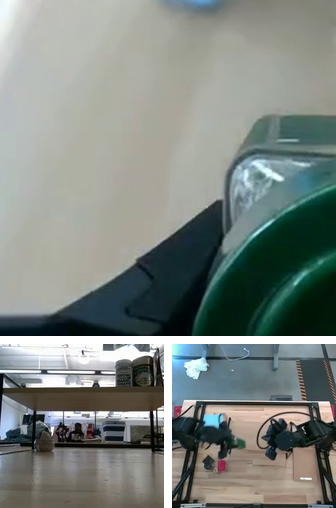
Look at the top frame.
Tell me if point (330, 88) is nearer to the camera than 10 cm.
No.

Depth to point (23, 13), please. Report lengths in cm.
55.0 cm or so.

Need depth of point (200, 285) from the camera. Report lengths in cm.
It's roughly 7.0 cm from the lens.

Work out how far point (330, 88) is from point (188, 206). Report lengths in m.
It comes to 0.108 m.

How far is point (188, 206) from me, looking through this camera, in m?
Looks like 0.284 m.

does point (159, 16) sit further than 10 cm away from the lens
Yes.

